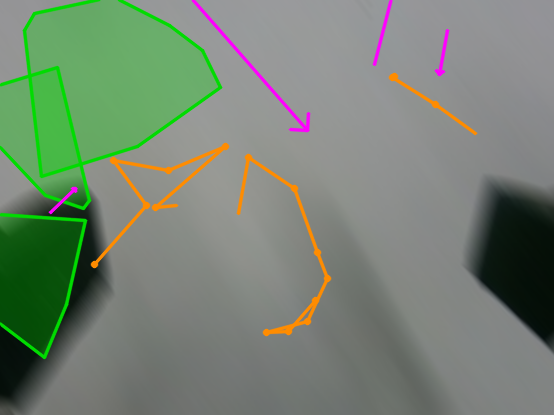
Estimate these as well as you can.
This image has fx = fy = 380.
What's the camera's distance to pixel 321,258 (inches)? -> 6.3
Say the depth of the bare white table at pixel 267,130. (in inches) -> 6.9
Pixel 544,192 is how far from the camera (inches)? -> 6.4
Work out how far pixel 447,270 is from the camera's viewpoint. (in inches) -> 6.1
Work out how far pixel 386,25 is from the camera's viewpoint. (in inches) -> 7.3
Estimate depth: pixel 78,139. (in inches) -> 7.0
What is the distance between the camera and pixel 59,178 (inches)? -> 6.8
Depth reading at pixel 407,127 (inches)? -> 6.7
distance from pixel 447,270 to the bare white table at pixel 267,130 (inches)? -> 3.9
